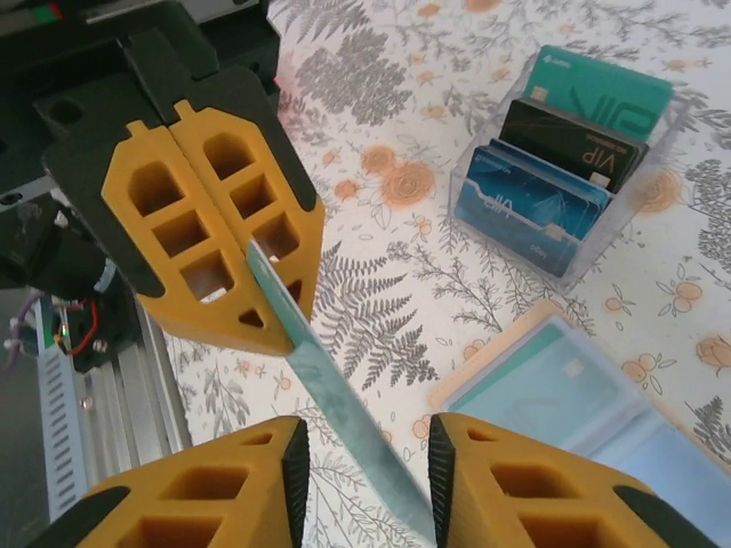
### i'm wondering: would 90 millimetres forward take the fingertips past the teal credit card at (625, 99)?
No.

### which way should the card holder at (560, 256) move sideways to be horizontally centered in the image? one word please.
left

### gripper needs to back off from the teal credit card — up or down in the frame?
down

